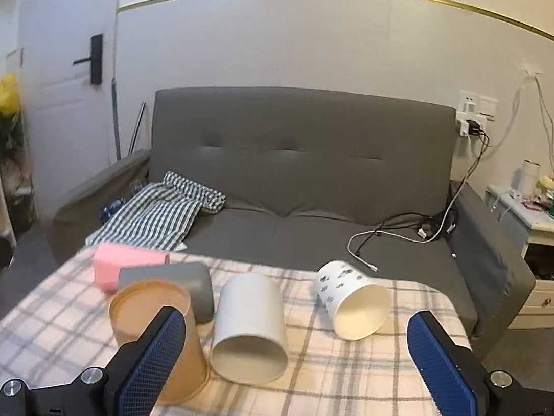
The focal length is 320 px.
To fit around the white cup at (358, 305), the fingers should spread 61mm.
The real-world length of the white cup at (358, 305) comes to approximately 96mm.
The vector from the white cup at (358, 305) to the brown cup at (139, 301) has a length of 234mm.
